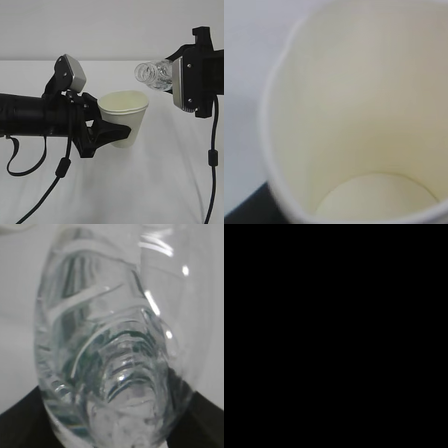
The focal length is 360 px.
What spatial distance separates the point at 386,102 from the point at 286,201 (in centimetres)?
5.7

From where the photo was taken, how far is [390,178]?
6.13 inches

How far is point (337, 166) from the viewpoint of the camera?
147 millimetres

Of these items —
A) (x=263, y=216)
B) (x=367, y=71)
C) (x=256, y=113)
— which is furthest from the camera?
(x=256, y=113)

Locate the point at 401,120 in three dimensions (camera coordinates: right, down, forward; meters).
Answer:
(0.025, 0.003, 0.141)

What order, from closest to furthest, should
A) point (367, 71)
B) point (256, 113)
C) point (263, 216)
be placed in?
1. point (263, 216)
2. point (367, 71)
3. point (256, 113)

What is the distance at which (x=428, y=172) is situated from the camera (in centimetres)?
14.5

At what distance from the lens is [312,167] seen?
13.0 cm

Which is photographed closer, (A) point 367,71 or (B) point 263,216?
(B) point 263,216

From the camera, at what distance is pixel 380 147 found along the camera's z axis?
5.91 inches

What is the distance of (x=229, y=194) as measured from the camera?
29.1 centimetres

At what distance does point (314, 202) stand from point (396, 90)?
0.051m

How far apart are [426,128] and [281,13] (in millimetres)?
376

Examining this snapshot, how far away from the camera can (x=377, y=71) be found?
128mm

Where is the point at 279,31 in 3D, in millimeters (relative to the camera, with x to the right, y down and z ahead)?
(-68, -98, 445)

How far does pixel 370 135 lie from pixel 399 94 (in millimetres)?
22

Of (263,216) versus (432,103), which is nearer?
(263,216)

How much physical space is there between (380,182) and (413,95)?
4.3 centimetres

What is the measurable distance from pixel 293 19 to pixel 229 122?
7.02 inches

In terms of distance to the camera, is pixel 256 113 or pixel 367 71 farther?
pixel 256 113

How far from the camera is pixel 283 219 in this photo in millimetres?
96

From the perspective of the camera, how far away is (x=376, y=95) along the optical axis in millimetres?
135

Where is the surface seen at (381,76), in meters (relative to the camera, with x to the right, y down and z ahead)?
(0.016, -0.013, 0.129)
